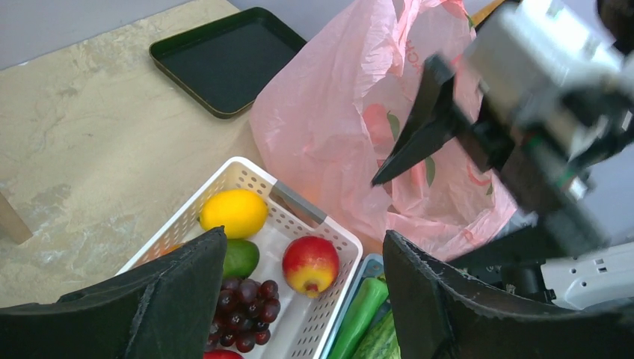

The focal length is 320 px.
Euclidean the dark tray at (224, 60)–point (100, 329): 617 millimeters.
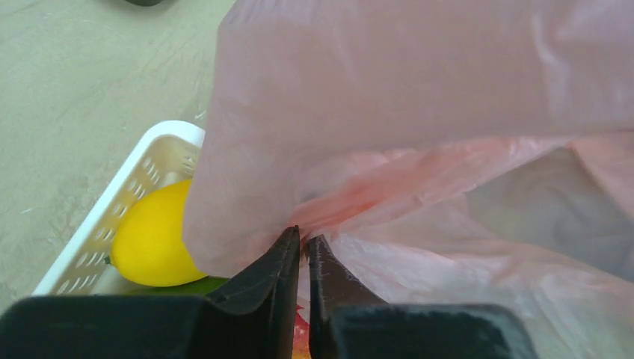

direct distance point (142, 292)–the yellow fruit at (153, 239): 46 millimeters.
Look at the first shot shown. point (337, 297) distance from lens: 375 millimeters.
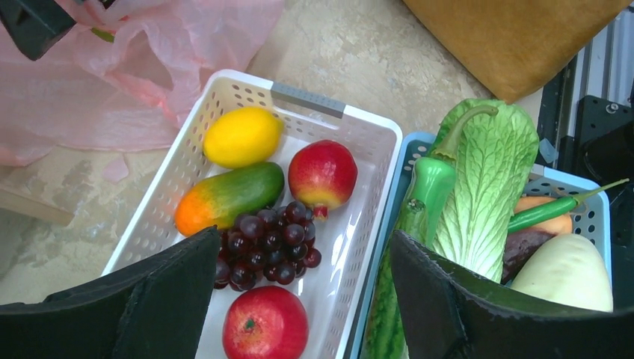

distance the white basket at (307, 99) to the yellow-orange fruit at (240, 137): 79 millimeters.
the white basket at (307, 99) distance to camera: 330 millimeters.
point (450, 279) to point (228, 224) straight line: 265 millimeters.
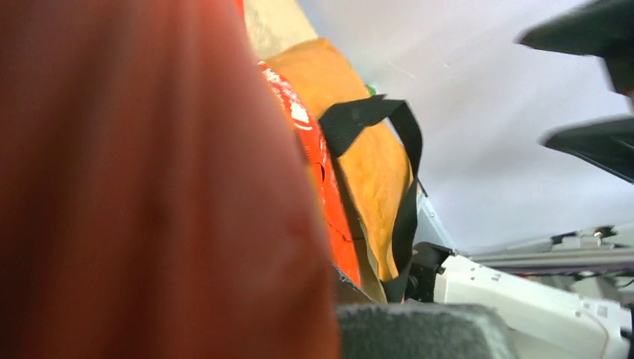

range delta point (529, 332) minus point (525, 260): -332 millimeters.
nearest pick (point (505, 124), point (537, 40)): Point (537, 40).
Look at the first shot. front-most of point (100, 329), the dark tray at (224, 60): Point (100, 329).
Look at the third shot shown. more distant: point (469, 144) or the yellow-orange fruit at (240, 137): The yellow-orange fruit at (240, 137).
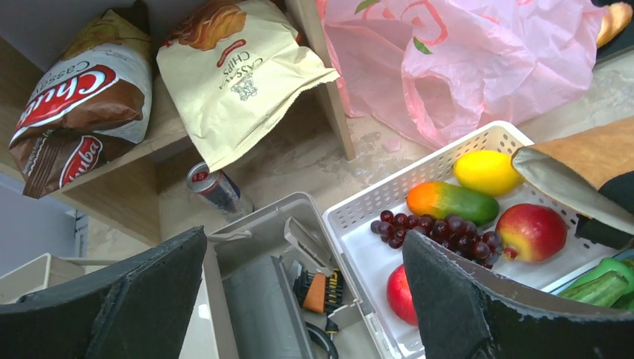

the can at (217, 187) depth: 459 millimeters.
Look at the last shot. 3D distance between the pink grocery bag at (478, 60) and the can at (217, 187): 398 millimeters.
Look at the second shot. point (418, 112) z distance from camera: 168 millimeters.
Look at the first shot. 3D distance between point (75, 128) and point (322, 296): 399 millimeters.
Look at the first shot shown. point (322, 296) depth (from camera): 424 millimeters.
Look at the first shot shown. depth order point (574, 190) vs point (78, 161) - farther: Point (78, 161).
